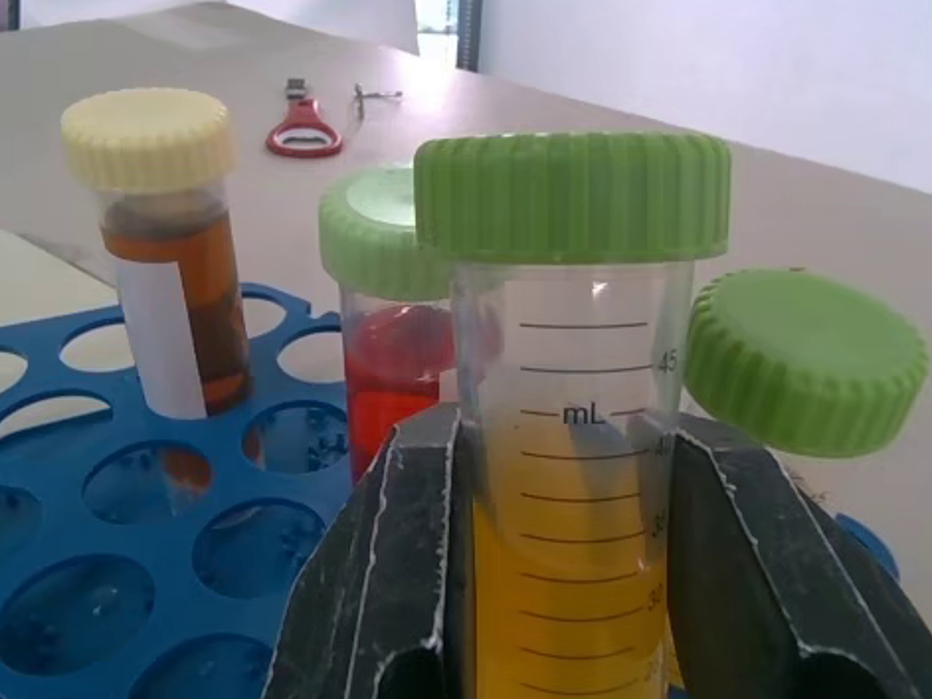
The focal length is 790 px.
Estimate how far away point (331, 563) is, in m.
0.065
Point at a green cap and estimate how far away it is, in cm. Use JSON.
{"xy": [525, 197], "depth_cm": 7.4}
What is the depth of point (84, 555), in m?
0.161
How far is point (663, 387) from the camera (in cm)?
8.5
